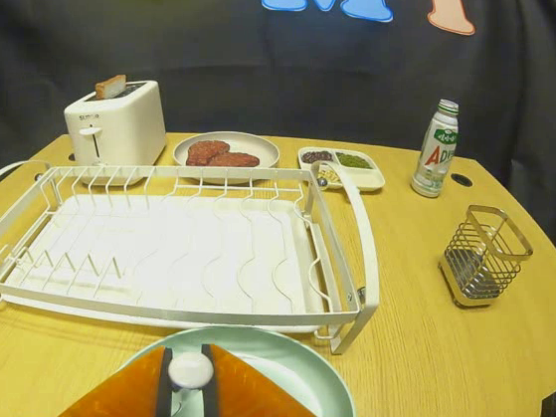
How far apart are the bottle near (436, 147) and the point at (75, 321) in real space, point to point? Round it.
64 cm

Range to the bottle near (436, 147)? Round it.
55 cm

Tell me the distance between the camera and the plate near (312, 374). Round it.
24 cm

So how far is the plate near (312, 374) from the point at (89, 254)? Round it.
29 cm

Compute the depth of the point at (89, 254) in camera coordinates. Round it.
34 cm

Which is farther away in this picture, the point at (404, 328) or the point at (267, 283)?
the point at (267, 283)

